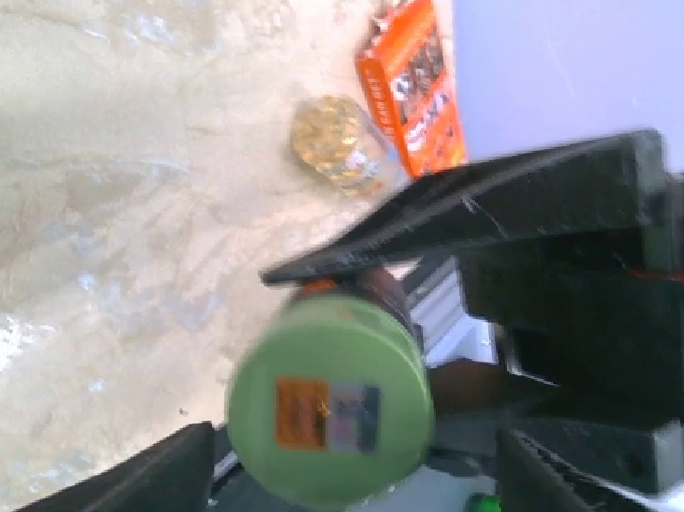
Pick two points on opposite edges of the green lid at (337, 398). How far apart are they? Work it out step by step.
Real size ≈ 4.8 cm
Endpoints: (231, 437), (424, 367)
Apparent size = √((424 - 231)² + (437 - 367)²) = 205 px
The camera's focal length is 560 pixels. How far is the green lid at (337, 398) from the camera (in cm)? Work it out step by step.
Distance from the camera = focal length × real size / apparent size = 560 × 4.8 / 205 = 13.1 cm
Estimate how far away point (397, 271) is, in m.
0.537
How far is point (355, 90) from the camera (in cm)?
42.9
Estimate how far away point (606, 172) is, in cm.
13.5
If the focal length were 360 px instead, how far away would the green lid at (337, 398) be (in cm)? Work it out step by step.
Distance from the camera = focal length × real size / apparent size = 360 × 4.8 / 205 = 8.4 cm
